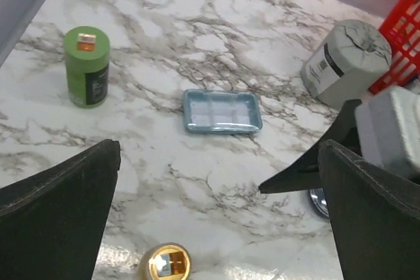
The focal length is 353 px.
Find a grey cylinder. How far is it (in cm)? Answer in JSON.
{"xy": [346, 63], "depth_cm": 52.4}
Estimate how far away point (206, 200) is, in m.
0.453
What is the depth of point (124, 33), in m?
0.555
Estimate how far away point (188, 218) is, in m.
0.434
